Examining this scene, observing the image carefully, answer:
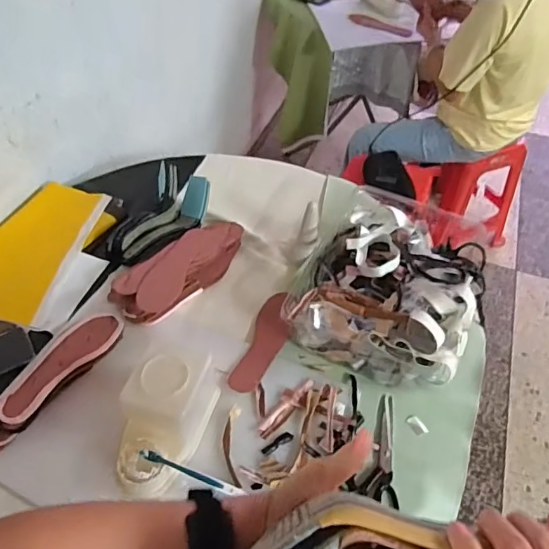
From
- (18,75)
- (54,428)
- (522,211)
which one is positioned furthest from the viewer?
(522,211)

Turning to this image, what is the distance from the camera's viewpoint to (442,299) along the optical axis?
2.600 feet

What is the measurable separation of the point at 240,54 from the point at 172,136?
65.2 cm

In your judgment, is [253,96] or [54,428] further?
[253,96]

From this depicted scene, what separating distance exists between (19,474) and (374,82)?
1675 millimetres

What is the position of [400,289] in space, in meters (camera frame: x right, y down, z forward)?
(0.204, 0.026, 0.810)

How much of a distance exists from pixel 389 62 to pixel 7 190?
1.35 metres

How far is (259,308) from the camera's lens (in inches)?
35.77

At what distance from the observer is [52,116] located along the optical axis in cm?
107.0

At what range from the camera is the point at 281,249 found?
1.01m

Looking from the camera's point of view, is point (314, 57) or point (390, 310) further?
point (314, 57)

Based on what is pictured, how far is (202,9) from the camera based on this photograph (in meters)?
1.58

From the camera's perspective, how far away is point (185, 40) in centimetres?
153.9

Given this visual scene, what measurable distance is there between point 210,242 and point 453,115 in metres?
1.05

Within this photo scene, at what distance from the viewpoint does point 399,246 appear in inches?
36.81

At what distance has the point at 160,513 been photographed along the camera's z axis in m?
0.36

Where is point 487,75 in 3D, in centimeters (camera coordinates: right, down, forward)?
(60.3, -56.0, 146.6)

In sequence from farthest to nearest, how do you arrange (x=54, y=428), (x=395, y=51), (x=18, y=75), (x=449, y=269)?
(x=395, y=51) > (x=18, y=75) > (x=449, y=269) > (x=54, y=428)

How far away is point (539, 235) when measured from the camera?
81.42 inches

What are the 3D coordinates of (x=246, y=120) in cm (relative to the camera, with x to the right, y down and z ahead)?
(-12.6, -68.5, 226.5)

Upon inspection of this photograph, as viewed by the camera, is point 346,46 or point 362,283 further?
point 346,46

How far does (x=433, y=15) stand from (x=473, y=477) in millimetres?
1418

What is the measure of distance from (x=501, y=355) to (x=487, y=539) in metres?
1.54
